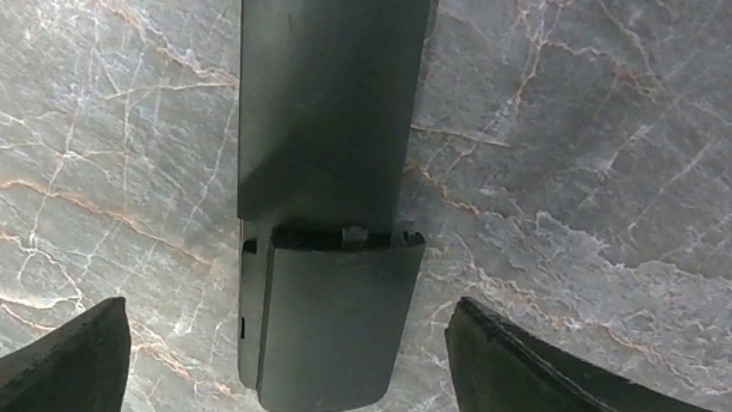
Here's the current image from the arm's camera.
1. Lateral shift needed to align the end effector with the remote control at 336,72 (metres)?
Something like 0.010 m to the right.
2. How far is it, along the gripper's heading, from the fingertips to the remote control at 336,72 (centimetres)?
2.5 cm forward.
